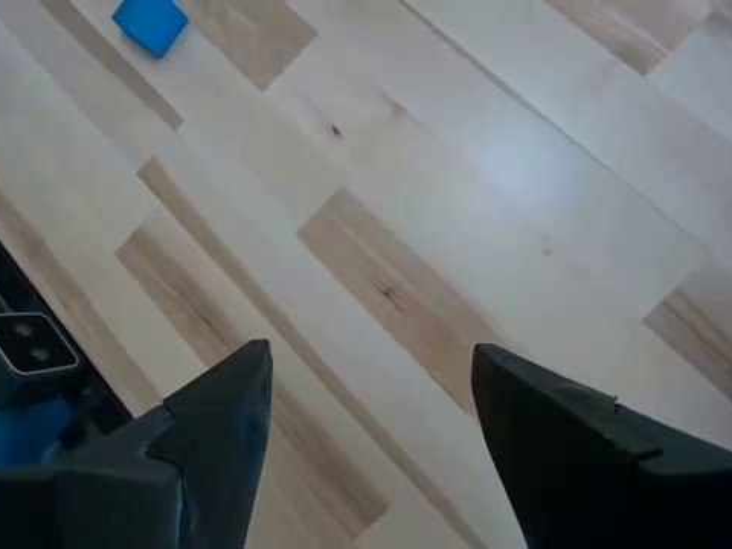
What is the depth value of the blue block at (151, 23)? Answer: It's 28.1 centimeters away.
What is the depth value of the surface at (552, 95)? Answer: It's 25.6 centimeters away.
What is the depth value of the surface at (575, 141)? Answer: It's 25.3 centimeters away.
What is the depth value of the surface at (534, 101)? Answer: It's 25.8 centimeters away.
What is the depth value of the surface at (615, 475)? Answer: It's 6.3 centimeters away.
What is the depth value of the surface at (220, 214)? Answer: It's 27.8 centimeters away.
